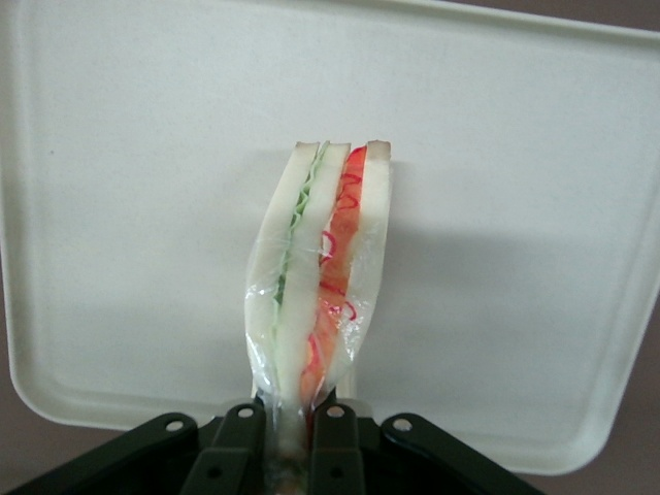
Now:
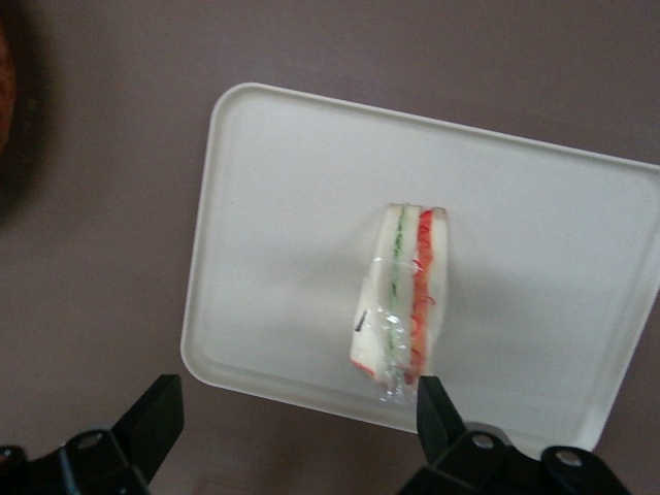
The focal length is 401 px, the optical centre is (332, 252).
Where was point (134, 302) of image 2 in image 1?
out of view
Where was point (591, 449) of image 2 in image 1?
[599, 450]
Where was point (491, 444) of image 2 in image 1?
on the gripper
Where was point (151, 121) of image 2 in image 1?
out of view
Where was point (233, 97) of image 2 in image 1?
out of view
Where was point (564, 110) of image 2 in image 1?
out of view
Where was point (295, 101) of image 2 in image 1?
out of view
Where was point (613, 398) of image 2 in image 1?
[624, 381]
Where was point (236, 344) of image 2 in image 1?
[98, 361]
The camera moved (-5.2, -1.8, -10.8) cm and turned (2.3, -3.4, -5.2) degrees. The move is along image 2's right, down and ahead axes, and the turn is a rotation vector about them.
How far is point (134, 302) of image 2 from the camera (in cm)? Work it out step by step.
Same point in image 1: out of view, so can't triangulate
Depth by eye ≈ 37.0 cm
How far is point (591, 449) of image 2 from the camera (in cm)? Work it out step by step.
Same point in image 1: (599, 450)
Lens distortion: small
With the camera's turn undone = (599, 450) rotated by (-2.3, 3.4, 5.2) degrees = (620, 506)
Parallax in y = 506 − 449 = 57 px
Pixels from centre = 506 − 252 = 254 px
Depth = (focal length × move down − pixels from centre × move ahead) / parallax = (401 × (-1.8) − 254 × (-10.8)) / 57 = (-721.8 − (-2743.2)) / 57 = 2021.4 / 57 = 35.5 cm
